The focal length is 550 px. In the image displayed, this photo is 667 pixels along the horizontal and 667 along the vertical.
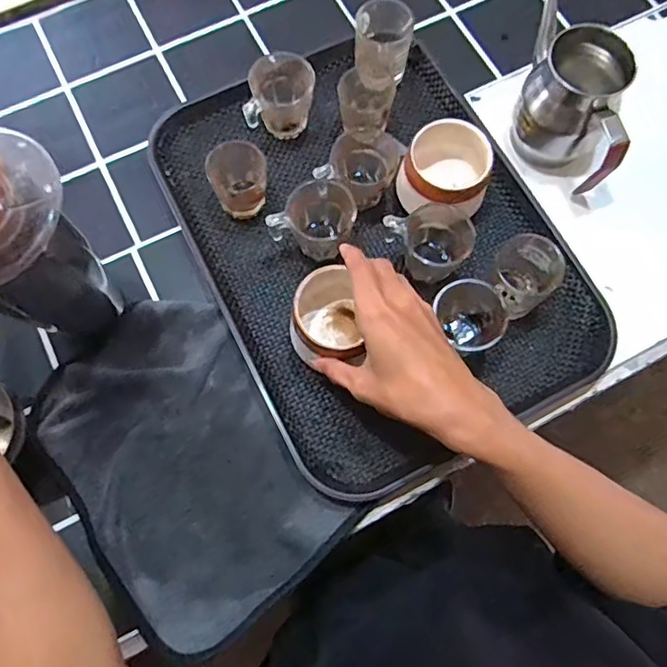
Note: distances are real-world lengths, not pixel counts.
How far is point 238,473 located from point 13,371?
20.7cm

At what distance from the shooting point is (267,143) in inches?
20.99

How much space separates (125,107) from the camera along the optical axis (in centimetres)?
55.4

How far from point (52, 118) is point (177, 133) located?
12.2cm

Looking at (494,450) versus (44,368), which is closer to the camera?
(494,450)

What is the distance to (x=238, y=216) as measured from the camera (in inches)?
20.11

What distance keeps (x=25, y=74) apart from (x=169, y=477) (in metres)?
0.54

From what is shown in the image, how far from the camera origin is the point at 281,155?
533 millimetres

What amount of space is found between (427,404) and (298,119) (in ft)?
1.02

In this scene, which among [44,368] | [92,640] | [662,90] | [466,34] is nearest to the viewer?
[92,640]

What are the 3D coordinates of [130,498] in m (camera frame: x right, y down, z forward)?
(-0.162, 0.132, 0.441)

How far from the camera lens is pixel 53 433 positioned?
44.5cm

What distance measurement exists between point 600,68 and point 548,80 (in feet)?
0.16

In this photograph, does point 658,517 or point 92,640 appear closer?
point 92,640

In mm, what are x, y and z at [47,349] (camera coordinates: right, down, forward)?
(-249, 14, 480)

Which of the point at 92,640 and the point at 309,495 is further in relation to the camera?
the point at 309,495

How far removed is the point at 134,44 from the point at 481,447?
20.81 inches

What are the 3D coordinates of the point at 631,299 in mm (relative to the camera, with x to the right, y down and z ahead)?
(459, -52, 849)

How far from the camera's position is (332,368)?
1.361 feet

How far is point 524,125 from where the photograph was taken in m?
0.50

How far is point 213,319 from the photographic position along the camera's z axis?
18.73 inches

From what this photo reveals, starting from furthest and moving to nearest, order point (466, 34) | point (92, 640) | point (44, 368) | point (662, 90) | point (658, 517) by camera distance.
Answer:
point (662, 90) → point (466, 34) → point (44, 368) → point (658, 517) → point (92, 640)

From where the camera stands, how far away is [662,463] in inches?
56.78
